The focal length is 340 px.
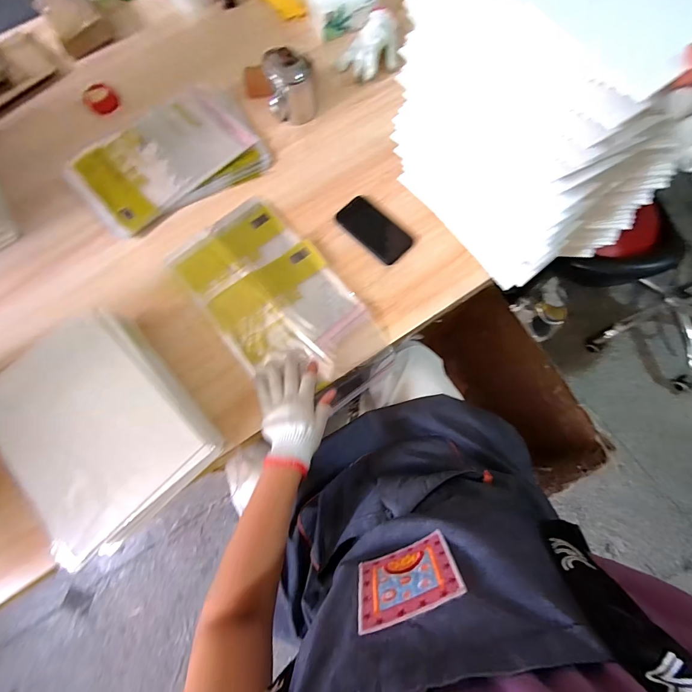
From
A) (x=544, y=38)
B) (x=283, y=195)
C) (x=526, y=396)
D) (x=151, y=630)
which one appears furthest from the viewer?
(x=151, y=630)

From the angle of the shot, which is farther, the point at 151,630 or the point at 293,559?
the point at 151,630

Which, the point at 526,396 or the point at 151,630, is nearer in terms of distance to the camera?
the point at 526,396

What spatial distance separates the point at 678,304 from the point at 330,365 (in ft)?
4.717

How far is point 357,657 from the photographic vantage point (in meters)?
0.214

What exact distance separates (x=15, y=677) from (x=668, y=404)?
2.505m

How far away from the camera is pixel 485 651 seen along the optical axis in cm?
18.5

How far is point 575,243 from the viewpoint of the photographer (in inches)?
22.61

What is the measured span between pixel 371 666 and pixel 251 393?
446 mm

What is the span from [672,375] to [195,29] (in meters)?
1.889

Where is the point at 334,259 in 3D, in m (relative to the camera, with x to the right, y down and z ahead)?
(-0.022, -0.158, 0.630)

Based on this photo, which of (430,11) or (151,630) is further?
(151,630)

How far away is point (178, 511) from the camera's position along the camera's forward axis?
1.263 metres

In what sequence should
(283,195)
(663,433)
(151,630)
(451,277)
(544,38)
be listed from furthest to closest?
(663,433)
(151,630)
(283,195)
(451,277)
(544,38)

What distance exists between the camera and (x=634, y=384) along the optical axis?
1.352 meters

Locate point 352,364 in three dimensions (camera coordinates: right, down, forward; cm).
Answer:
(1.0, 3.3, 58.7)

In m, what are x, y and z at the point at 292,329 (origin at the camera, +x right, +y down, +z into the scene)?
(-0.094, -0.029, 0.598)

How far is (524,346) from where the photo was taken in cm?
95.9

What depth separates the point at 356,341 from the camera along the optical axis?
587mm

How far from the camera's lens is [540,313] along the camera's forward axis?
1.405 meters

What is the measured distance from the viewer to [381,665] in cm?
20.3

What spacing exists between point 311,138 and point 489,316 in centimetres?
67.8

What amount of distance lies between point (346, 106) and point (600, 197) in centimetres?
54.1
